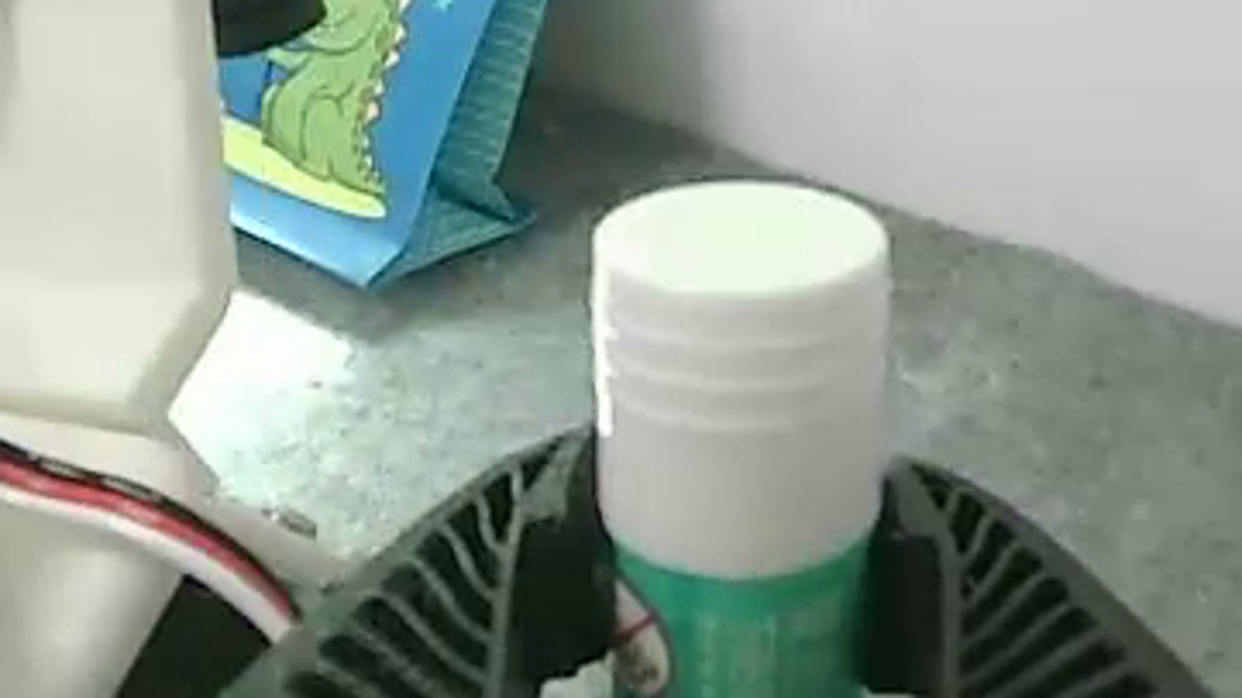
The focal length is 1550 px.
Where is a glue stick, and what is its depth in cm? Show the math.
Pixel: (762, 369)
Endpoints: (617, 598), (858, 598)
Size in the image = 858 - 617 = 241 px
Physical size ≈ 1.9 cm
Distance from the camera = focal length * physical size / size in the image = 1550 * 1.9 / 241 = 12.2 cm
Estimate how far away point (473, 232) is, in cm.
60.4
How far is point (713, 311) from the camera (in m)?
0.110
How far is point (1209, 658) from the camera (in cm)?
39.6
